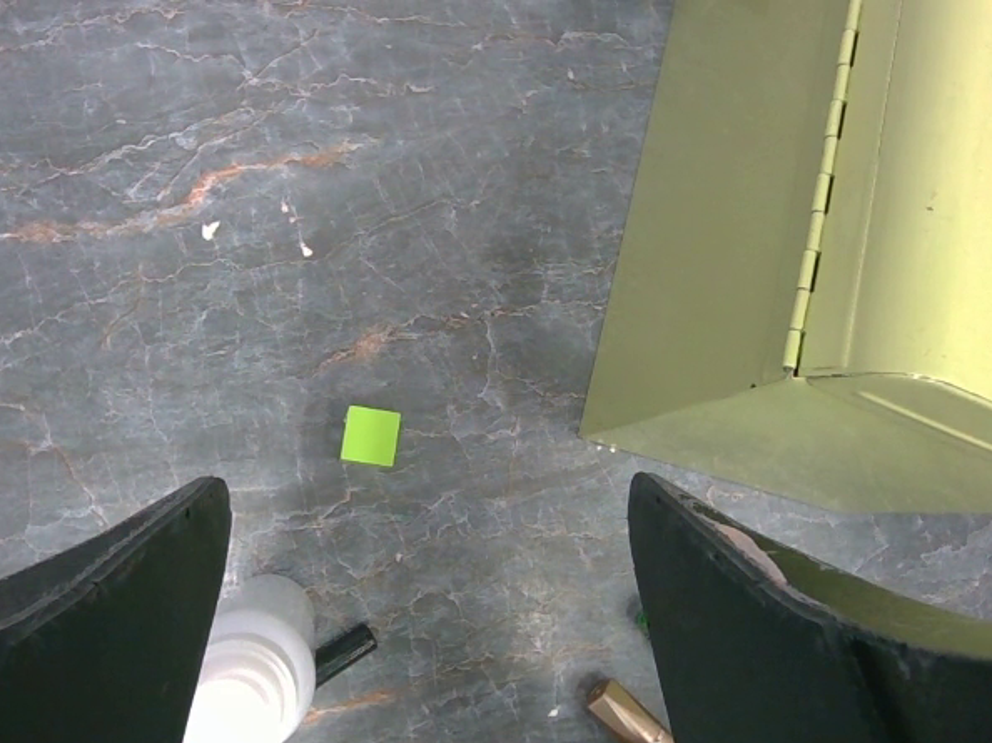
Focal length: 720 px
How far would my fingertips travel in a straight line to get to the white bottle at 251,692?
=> 8.5 centimetres
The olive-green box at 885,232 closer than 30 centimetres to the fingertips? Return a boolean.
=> true
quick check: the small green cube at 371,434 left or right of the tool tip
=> left
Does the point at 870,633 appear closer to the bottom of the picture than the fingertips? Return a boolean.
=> true
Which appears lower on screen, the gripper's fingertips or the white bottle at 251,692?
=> the white bottle at 251,692
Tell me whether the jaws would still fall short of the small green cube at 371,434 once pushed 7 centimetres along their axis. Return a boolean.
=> true
